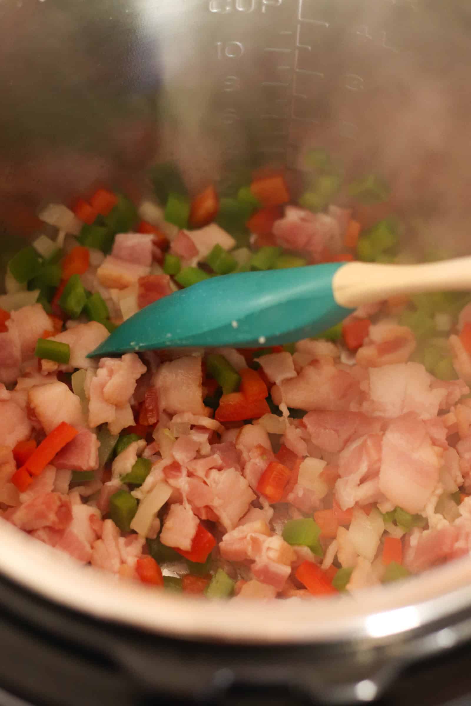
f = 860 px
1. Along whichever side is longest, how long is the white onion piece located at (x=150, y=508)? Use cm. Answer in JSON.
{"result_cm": 2.0}
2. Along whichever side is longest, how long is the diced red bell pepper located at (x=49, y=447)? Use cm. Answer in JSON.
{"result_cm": 2.1}
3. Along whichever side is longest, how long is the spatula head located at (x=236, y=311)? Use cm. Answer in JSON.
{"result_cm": 8.4}
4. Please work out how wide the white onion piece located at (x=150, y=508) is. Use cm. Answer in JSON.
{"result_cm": 0.7}
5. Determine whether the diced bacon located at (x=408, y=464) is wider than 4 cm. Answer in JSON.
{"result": false}
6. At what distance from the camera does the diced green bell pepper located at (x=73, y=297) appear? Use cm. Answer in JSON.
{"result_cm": 32.9}
